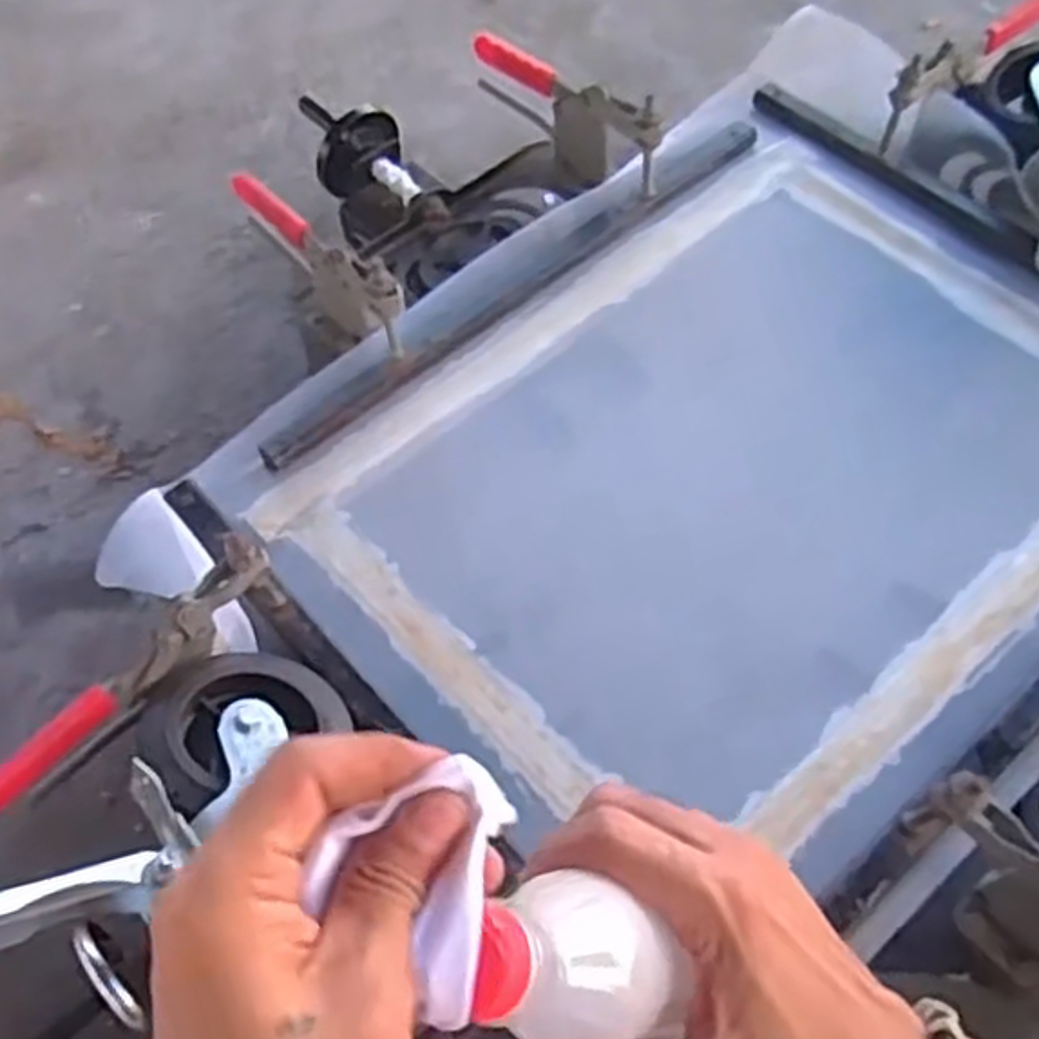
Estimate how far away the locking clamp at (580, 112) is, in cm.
113.1
